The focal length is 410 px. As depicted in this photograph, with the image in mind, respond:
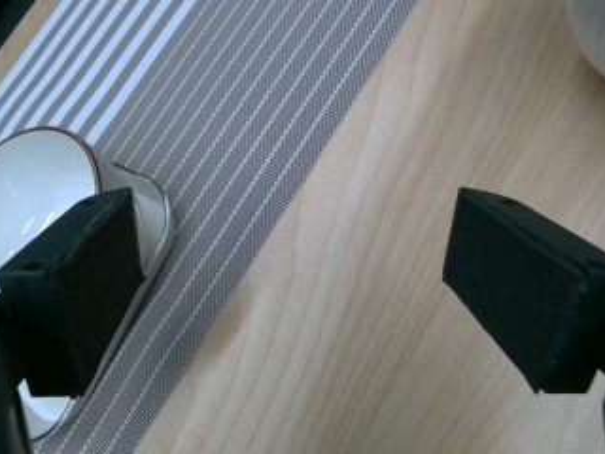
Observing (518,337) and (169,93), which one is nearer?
(518,337)

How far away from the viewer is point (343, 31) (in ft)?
0.795

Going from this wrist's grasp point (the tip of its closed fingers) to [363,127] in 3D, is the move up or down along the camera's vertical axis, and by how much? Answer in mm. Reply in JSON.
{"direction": "up", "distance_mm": 47}

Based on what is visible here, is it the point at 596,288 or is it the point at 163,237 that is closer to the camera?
the point at 596,288

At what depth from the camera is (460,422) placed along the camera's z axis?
0.164 m

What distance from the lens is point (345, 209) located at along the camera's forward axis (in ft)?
0.674

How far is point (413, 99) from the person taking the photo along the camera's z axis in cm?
21.5

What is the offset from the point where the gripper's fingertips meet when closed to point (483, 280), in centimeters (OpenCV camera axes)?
(4.3, 1.6, -1.5)

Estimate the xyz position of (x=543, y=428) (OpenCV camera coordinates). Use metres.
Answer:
(0.088, 0.074, 0.157)

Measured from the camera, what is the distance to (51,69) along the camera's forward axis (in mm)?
321

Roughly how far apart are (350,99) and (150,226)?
12.7 centimetres

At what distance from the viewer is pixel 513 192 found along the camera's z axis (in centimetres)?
18.6

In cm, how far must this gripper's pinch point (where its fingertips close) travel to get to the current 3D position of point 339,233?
9.7

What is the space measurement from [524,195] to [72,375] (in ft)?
0.597

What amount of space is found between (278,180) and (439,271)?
93 millimetres

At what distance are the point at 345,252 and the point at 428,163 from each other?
58 millimetres

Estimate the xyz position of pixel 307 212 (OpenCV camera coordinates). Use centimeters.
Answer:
(0.2, -0.7, 21.1)

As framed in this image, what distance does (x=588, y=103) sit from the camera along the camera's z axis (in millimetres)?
189

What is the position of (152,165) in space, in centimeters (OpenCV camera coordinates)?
(-9.5, -3.9, 25.3)

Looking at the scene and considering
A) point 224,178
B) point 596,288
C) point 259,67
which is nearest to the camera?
point 596,288

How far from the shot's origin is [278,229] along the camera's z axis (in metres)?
0.212

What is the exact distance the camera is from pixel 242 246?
0.214 m

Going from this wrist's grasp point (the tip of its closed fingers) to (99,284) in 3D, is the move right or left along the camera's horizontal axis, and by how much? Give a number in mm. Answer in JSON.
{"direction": "left", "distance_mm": 35}

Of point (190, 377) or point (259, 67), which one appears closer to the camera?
point (190, 377)

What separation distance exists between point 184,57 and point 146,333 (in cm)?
18.5

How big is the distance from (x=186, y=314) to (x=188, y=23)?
0.679 feet

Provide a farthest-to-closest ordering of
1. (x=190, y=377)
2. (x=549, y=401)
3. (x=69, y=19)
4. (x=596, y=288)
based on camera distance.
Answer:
(x=69, y=19) > (x=190, y=377) > (x=549, y=401) > (x=596, y=288)
